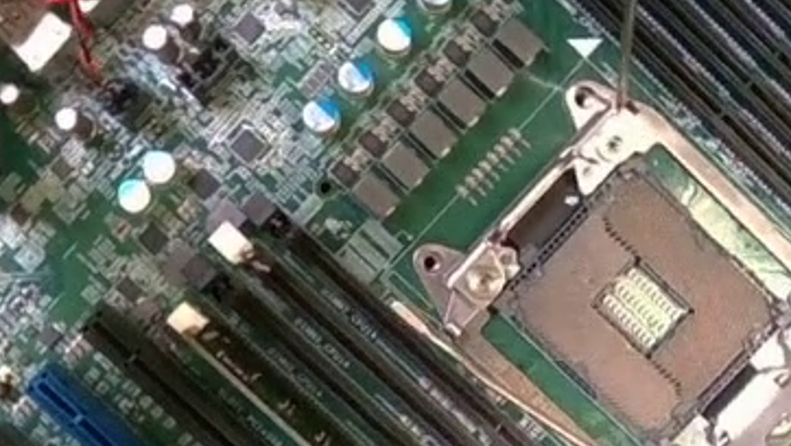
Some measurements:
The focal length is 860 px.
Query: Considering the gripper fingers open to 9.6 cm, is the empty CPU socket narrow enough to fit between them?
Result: Yes
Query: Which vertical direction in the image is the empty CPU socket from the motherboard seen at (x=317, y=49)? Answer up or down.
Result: Down
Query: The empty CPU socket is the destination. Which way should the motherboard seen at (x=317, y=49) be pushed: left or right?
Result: Right
